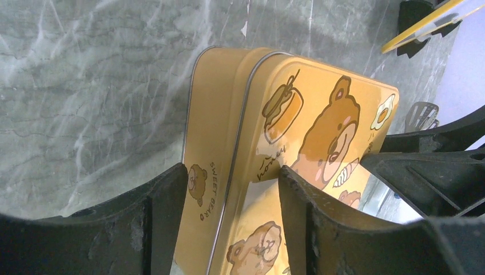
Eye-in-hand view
**How big is the gap between the gripper tips and the gold box seen at 283,110?**
It measures 4.7 cm.

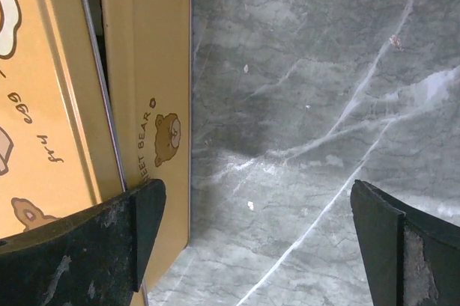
**How big is the gap between the gripper tips and the lid seen at 33,164?**
It measures 8.9 cm.

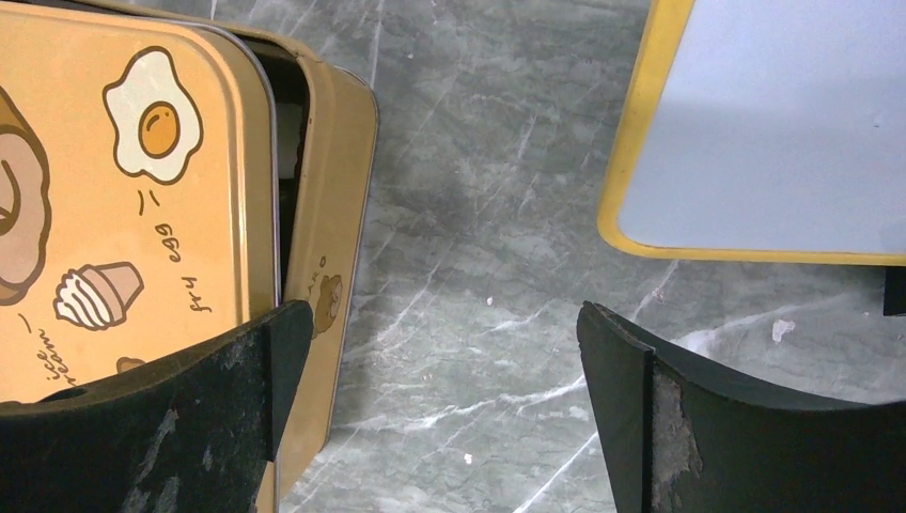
**How big is the gap between the gripper tips and the whiteboard seen at 768,173?**
It measures 9.8 cm.

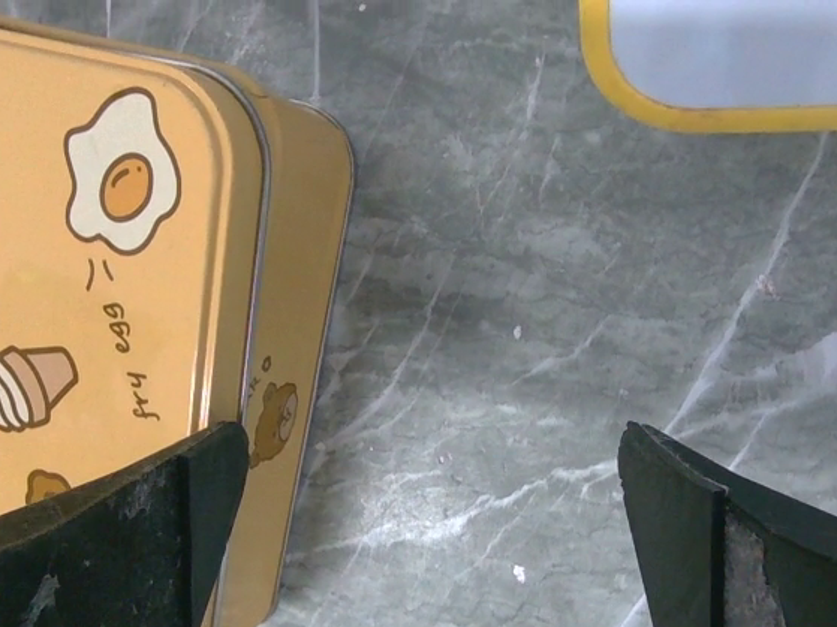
**How big is the gap between the gripper tips and the tin seen at 81,202?**
It measures 9.2 cm.

